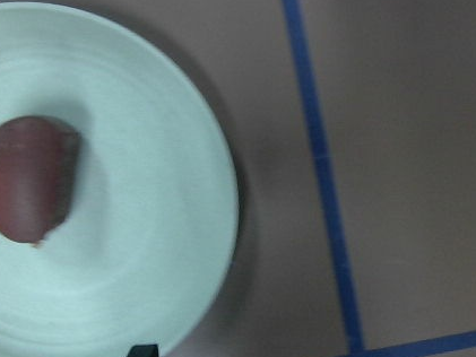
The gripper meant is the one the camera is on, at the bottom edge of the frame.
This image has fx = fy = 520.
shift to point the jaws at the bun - Left by 13.3 centimeters / up by 4.1 centimeters.
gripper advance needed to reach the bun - 9.7 centimeters.
